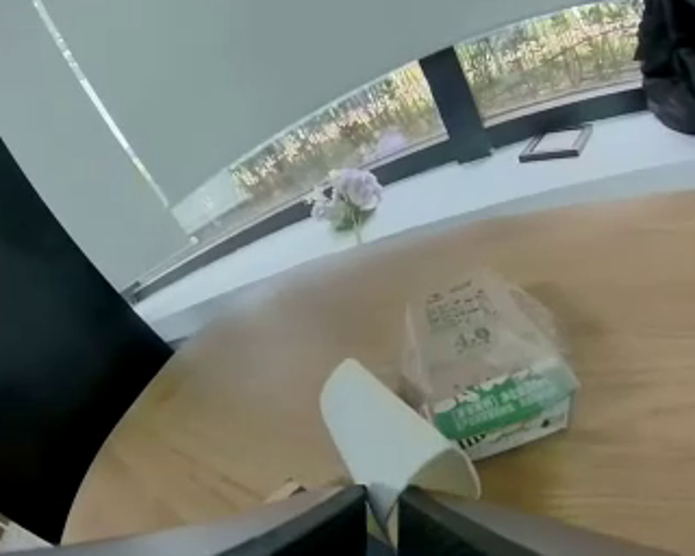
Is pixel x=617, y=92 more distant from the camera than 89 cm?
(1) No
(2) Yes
1
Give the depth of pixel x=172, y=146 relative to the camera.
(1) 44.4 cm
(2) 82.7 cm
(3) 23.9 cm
2
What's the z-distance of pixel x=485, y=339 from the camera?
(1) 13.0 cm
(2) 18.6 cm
1
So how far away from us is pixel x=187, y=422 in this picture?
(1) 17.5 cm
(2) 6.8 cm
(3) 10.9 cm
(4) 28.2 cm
4
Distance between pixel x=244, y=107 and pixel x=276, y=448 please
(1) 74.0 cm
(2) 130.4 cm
1
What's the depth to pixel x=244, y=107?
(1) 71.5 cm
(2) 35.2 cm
1
